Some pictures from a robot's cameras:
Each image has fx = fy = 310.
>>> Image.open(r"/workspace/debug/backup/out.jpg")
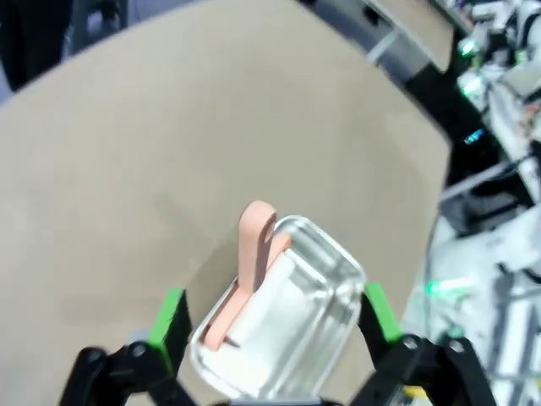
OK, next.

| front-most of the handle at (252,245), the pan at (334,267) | The handle. |
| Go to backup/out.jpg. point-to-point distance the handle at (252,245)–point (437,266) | 0.632 m. |
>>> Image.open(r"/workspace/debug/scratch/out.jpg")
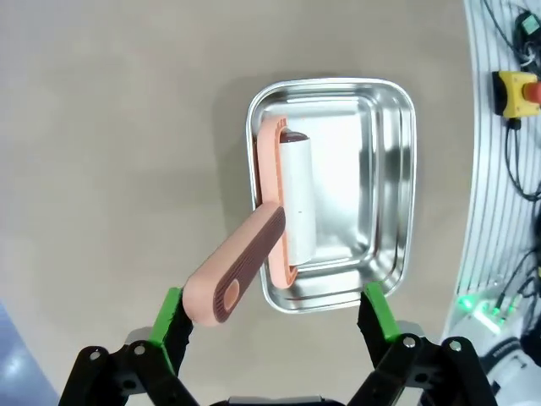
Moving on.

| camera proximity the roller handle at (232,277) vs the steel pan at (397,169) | The roller handle. |
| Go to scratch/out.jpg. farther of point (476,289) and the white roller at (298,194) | Point (476,289). |
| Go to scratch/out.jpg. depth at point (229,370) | 0.339 m. |
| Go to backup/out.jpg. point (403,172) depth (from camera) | 0.516 m. |
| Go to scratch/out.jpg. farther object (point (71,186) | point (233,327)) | Point (233,327). |
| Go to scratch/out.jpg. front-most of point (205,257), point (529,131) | Point (205,257). |
